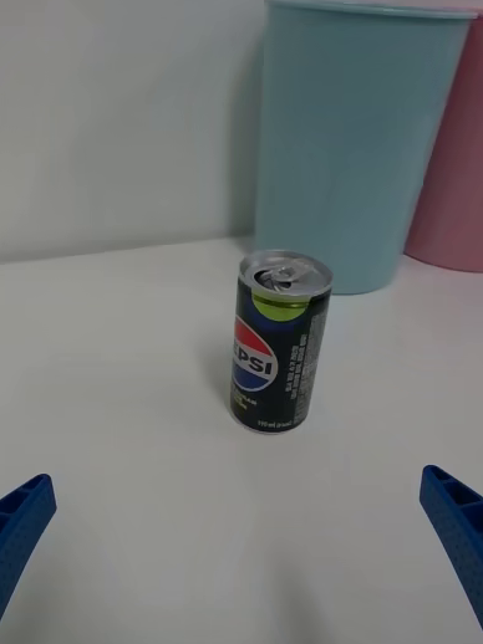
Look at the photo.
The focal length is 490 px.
- sensor-to-point (196, 484) distance: 268 millimetres
- measured depth of point (350, 271): 449 millimetres
- point (437, 107) camera distance: 388 millimetres
- Euclidean distance point (276, 583) to point (245, 376): 115 millimetres
- more distant: point (276, 583) or point (245, 376): point (245, 376)
- camera depth of point (84, 438): 295 millimetres
